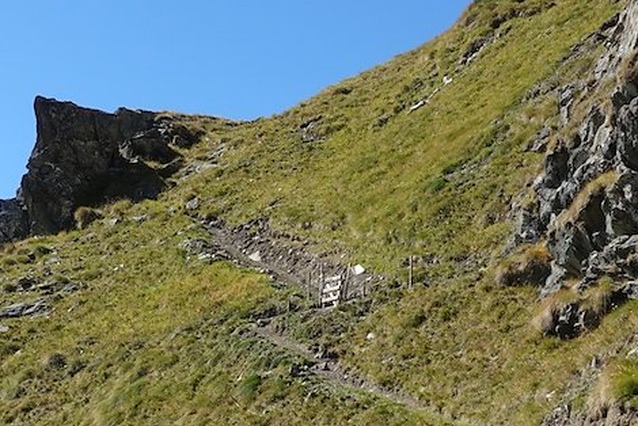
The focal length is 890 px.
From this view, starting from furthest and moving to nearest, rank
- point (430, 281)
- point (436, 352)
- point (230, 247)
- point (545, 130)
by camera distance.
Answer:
point (230, 247) > point (545, 130) > point (430, 281) > point (436, 352)

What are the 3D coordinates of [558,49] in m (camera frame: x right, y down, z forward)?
(13.71, -9.39, 55.53)

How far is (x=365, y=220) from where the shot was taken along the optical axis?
1834 inches

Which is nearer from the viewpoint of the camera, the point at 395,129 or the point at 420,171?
the point at 420,171

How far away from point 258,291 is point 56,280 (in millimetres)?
19237

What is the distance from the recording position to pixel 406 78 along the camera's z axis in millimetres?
76012

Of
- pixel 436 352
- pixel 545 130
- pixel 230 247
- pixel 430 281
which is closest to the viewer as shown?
pixel 436 352

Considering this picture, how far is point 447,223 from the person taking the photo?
41.4m

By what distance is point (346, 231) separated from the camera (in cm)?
4725

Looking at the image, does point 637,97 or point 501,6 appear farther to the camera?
point 501,6

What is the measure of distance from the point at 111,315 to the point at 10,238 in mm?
27659

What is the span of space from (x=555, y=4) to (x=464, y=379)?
46.2 metres

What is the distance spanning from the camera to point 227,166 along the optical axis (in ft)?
232

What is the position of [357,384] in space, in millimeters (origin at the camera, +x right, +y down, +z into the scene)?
(1273, 5800, 30189)

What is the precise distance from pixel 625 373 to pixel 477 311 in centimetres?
1097

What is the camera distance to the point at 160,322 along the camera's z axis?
141ft

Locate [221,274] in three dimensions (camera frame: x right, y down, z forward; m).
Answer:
(-5.15, 3.27, 46.94)

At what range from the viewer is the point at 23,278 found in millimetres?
57368

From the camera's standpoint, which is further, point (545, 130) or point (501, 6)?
point (501, 6)

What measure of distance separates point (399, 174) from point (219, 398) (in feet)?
71.1

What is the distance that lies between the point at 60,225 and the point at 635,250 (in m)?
51.7

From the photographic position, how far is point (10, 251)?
65.4m

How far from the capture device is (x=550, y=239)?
101 feet
